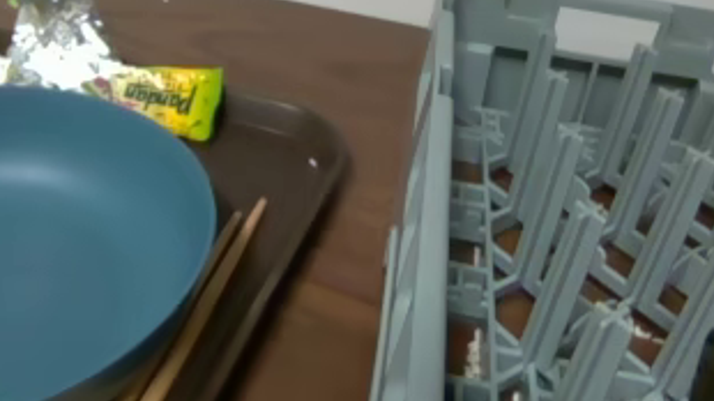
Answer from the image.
Prompt: In three-dimensional space, how far apart are the surface at [323, 383] and the surface at [342, 217], in centimeters?
Response: 10.8 centimetres

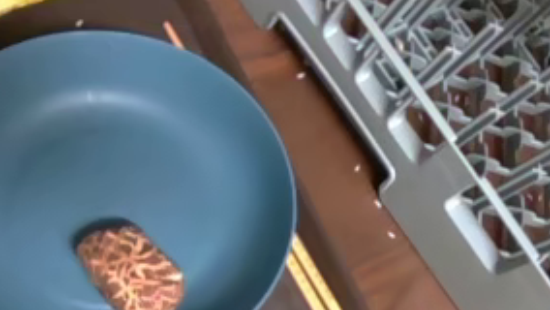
Prompt: In three-dimensional space, how far apart are the surface at [175, 130] and the surface at [179, 97], in centimeters?
Response: 2.3 centimetres

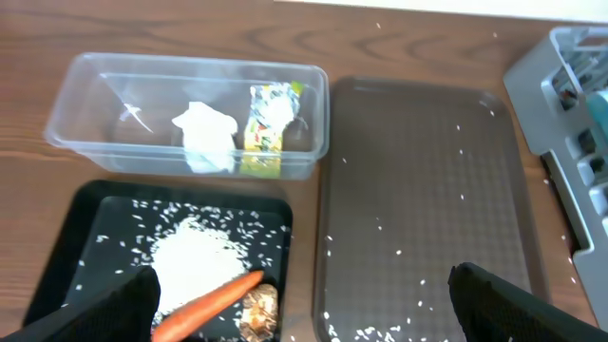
Prompt: In three-dimensional space, how far apart are the surface at [85, 43] and the surface at [120, 319], in centimeters?
Response: 59.7 centimetres

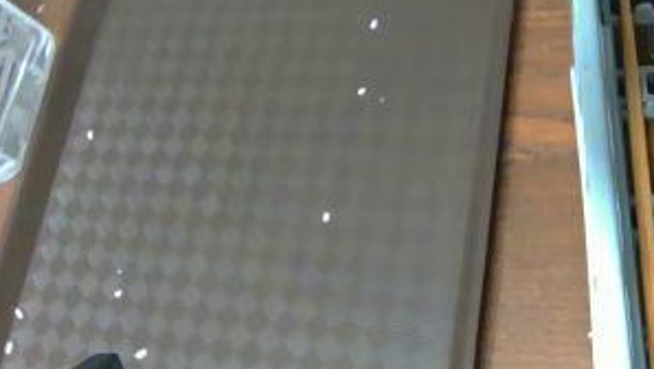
Prompt: In three-dimensional space, how far apart are the surface at [448, 225] and the surface at [40, 7], in centimeters?
Response: 34.8 centimetres

